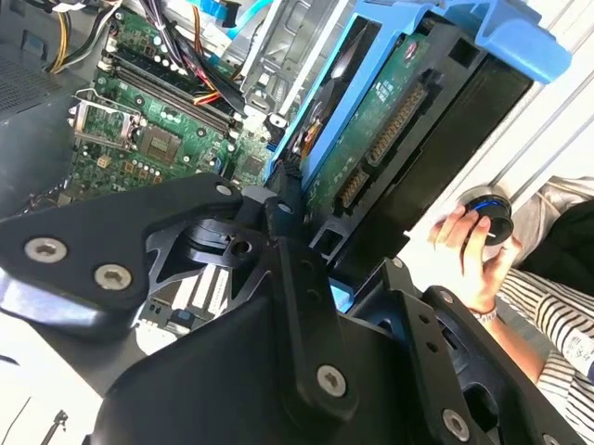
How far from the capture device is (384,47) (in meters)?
0.122

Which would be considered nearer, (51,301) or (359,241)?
(51,301)

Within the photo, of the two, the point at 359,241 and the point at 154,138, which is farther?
the point at 154,138

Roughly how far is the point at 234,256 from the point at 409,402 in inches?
2.32

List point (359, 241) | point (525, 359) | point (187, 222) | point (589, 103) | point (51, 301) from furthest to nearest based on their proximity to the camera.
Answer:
point (525, 359), point (589, 103), point (359, 241), point (187, 222), point (51, 301)

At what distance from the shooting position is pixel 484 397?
91 millimetres

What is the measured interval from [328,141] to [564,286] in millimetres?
752

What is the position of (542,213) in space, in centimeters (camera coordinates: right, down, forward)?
(48.7, -1.4, 71.8)

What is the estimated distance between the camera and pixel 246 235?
10.5cm

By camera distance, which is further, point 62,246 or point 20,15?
point 20,15

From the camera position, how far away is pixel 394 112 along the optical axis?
107 mm

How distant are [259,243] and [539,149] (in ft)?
1.556

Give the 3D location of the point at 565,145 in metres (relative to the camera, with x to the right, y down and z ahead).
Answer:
(0.331, -0.093, 0.445)

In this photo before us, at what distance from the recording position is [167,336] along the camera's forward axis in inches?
15.21

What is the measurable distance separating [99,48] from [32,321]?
421mm

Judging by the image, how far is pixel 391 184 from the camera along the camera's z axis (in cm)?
11.4

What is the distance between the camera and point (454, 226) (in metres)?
0.463

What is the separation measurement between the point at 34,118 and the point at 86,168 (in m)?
0.125

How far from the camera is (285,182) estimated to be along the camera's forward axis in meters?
0.150

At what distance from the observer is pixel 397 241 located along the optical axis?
0.124m

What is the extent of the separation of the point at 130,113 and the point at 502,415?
0.441 m

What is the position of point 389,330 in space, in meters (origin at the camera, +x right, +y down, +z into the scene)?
(0.024, 0.028, 0.095)

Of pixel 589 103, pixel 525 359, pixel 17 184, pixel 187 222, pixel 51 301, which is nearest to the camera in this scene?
pixel 51 301
